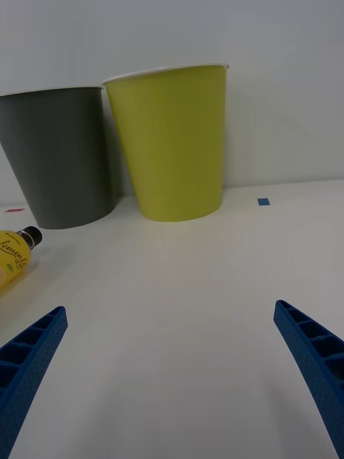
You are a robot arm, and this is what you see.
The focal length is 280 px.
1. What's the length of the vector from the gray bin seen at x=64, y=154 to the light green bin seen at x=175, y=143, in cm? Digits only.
18.8
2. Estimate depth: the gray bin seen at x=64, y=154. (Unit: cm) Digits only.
46.5
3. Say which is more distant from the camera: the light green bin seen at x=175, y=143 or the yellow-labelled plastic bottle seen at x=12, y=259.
light green bin
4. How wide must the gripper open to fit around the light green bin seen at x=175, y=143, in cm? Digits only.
17.3
